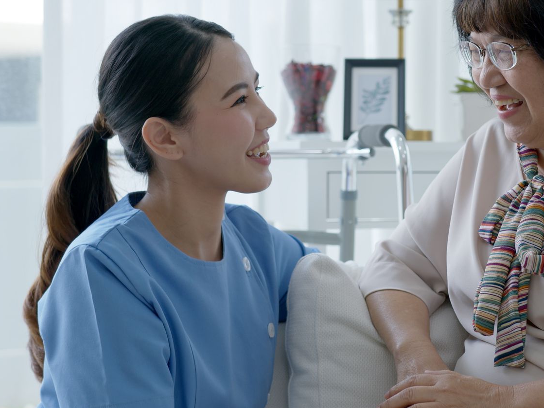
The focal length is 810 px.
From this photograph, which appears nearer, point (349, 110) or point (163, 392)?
point (163, 392)

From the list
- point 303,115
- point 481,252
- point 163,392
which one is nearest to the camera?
point 163,392

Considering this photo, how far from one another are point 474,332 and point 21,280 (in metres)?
1.68

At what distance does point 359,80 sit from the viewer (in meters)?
2.42

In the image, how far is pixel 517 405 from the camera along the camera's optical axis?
1.04 m

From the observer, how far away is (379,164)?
2.36 metres

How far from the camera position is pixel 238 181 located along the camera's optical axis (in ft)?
4.01

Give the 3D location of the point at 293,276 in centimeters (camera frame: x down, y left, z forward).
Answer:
(12, -4, 132)

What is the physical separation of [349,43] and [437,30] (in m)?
0.35

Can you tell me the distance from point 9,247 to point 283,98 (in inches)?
37.6

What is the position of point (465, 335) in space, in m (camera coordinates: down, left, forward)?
(0.22, -0.32, 1.31)

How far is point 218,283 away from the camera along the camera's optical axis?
1214 millimetres

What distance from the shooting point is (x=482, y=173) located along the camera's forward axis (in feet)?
4.22

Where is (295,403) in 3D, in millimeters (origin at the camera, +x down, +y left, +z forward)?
(304, -37, 1239)

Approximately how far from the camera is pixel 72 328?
1030 millimetres

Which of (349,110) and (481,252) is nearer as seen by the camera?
(481,252)

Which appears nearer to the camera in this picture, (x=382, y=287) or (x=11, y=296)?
(x=382, y=287)

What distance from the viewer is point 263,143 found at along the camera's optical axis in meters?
1.26

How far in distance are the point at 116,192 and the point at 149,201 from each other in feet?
0.70

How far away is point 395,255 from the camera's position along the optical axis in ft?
4.49

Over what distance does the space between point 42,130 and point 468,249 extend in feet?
5.34

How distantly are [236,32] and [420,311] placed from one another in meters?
1.52

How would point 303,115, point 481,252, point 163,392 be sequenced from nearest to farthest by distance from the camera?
point 163,392 < point 481,252 < point 303,115
